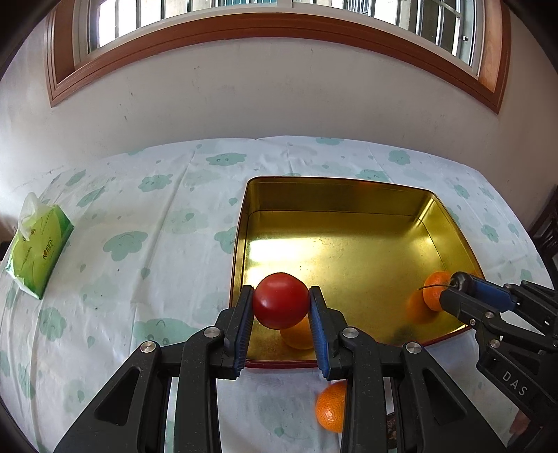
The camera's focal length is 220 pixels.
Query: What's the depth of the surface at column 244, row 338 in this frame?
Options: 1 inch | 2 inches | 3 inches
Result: 3 inches
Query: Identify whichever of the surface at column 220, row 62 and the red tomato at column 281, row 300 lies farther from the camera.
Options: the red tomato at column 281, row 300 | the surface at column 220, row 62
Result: the surface at column 220, row 62
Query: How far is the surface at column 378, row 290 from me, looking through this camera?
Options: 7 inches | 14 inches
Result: 7 inches
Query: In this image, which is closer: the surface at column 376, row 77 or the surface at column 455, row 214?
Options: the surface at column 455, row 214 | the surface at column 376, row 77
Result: the surface at column 455, row 214
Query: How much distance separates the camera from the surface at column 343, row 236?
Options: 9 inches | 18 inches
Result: 9 inches
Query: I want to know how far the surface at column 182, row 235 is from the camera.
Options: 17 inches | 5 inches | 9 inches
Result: 9 inches
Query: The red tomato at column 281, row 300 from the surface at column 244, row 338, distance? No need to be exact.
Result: 1 inch
